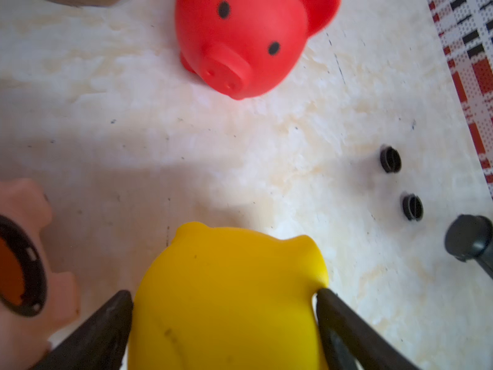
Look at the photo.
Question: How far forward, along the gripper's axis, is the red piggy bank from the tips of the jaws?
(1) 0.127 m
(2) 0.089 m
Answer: (2) 0.089 m

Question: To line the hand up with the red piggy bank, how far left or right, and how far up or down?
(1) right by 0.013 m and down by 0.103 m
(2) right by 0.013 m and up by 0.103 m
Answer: (2) right by 0.013 m and up by 0.103 m

